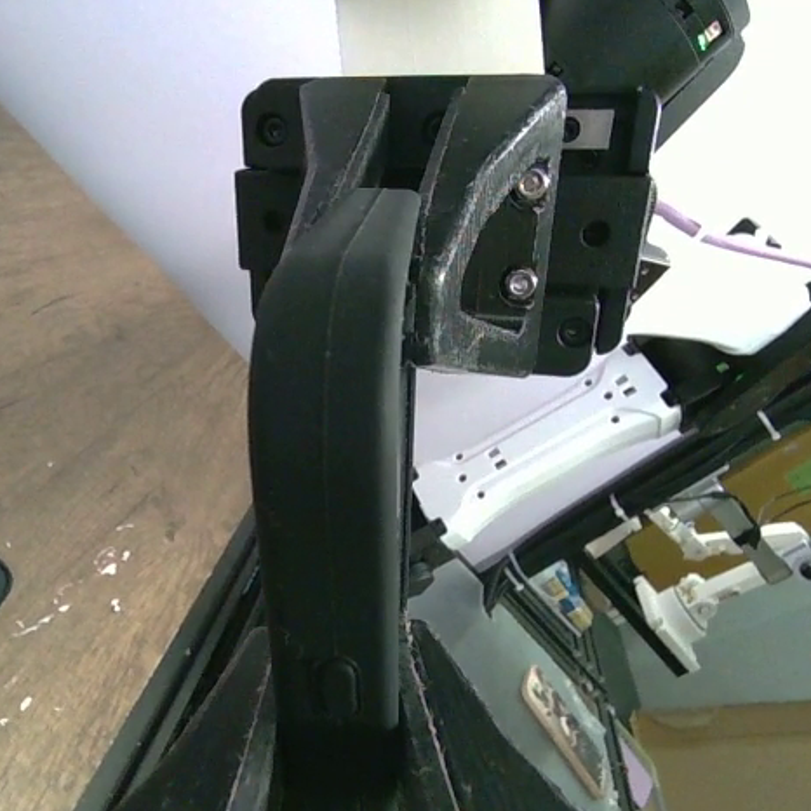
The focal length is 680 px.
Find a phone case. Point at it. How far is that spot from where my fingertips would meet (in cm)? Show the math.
Where the fingertips would meet: at (340, 665), depth: about 9.5 cm
Phone case: at (585, 757), depth: about 81.2 cm
Ahead = object depth - fingertip depth = 81.2 - 9.5 = 71.7 cm
Right of the fingertips: about 30.0 cm
Down from the fingertips: about 37.5 cm
Distance = sqrt(ahead^2 + right^2 + down^2) = sqrt(71.7^2 + 30.0^2 + 37.5^2) = 86.3 cm
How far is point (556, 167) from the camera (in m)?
0.140
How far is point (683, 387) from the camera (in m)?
0.464
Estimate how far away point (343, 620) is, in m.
0.064
